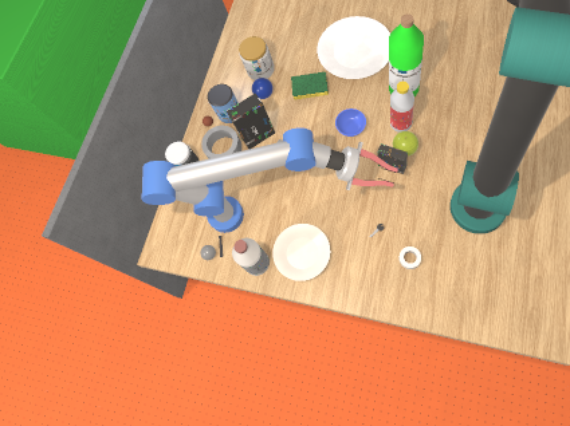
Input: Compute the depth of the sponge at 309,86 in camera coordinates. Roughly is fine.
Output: 1.5 m or so.
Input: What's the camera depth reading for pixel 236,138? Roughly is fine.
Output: Roughly 1.5 m.
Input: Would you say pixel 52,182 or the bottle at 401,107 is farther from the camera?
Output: Pixel 52,182 is further.
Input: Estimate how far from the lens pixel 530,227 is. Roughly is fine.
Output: Roughly 1.3 m from the viewpoint.
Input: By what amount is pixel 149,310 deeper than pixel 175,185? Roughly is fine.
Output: Around 0.9 m deeper.
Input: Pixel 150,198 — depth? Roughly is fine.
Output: Pixel 150,198 sits about 1.2 m away.
